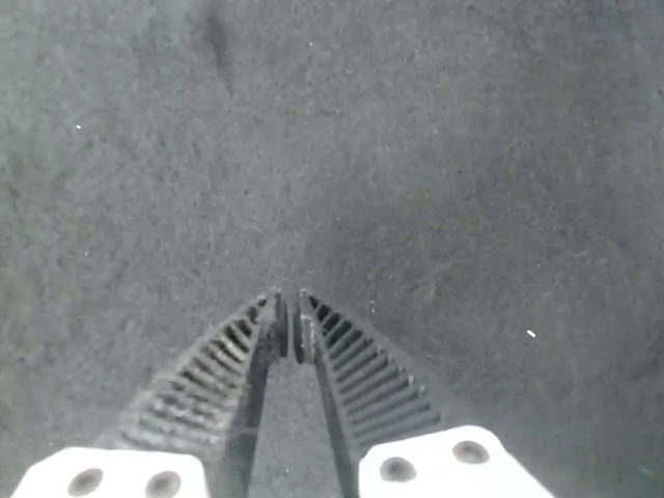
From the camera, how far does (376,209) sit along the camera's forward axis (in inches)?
5.70

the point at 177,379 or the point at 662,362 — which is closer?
the point at 177,379

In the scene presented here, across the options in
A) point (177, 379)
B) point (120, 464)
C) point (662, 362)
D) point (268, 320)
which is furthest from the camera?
point (662, 362)

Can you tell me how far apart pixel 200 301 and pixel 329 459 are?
0.206 ft

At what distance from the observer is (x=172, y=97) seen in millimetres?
146

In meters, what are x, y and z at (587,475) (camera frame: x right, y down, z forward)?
(0.080, 0.071, 0.144)

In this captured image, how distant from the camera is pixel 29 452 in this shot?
14.8 cm

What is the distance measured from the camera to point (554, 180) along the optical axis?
143 millimetres

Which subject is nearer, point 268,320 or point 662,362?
point 268,320

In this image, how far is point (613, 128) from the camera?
0.468 ft

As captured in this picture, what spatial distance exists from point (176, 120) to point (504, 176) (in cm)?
10.2

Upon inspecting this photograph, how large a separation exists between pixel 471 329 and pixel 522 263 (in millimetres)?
25

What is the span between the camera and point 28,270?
14.8 centimetres

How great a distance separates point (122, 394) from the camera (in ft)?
0.483

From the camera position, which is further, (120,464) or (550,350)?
(550,350)

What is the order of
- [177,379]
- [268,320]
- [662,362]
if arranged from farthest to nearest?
[662,362] > [268,320] > [177,379]

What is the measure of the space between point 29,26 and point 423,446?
0.164 m

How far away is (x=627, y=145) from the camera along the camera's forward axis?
143mm

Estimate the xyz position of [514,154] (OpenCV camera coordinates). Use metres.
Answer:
(0.057, -0.027, 0.144)

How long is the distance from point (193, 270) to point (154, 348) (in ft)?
0.089

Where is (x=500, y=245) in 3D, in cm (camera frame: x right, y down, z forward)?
(5.3, 0.1, 14.4)

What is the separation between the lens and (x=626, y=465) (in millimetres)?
143

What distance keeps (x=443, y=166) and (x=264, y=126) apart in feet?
0.186
